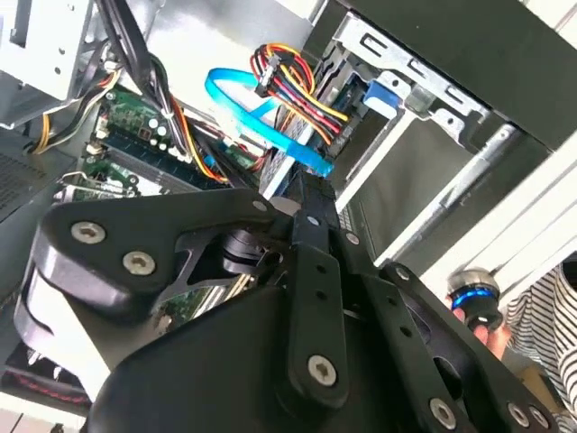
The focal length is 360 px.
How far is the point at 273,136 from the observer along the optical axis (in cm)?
19.3

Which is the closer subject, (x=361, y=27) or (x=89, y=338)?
(x=89, y=338)

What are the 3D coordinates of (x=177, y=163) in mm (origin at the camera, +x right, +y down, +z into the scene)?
(-103, -48, 337)

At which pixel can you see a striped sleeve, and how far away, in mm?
[541,316], 692 mm

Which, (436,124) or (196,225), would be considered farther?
(436,124)

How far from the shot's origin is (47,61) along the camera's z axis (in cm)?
16.5

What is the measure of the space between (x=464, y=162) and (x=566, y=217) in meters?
0.31

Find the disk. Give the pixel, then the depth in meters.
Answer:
[380,95], 0.174 meters

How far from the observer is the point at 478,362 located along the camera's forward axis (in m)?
0.09

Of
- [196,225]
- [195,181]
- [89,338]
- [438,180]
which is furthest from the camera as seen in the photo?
[195,181]

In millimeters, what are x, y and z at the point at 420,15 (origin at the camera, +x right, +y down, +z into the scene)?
(53, -79, 141)

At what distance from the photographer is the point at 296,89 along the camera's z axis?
180 millimetres

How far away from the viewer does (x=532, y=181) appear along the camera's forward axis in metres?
0.38

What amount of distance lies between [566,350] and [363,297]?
0.76 meters

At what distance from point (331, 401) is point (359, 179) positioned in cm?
15.8

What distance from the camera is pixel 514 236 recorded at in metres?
0.41

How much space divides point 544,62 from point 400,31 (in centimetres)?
6.4

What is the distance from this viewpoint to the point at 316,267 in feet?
0.30

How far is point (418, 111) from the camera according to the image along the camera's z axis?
0.18m
